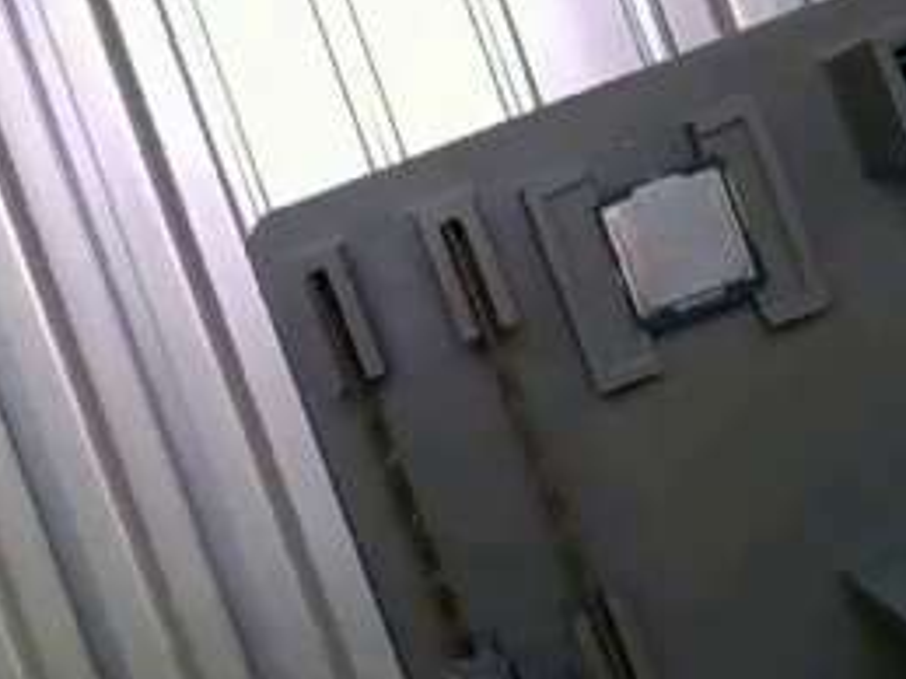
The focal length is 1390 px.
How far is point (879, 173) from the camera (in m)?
0.361
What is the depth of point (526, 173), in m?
0.365
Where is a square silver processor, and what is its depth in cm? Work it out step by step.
Position in the image: (673, 229)
Edge pixels: (657, 179), (700, 305)
Span in pixels = √((700 - 657)² + (305 - 179)²) = 133 px
Actual span ≈ 3.4 cm
Depth = focal length · actual span / span in pixels = 1390 · 3.4 / 133 = 35.5 cm
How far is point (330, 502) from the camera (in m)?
0.372
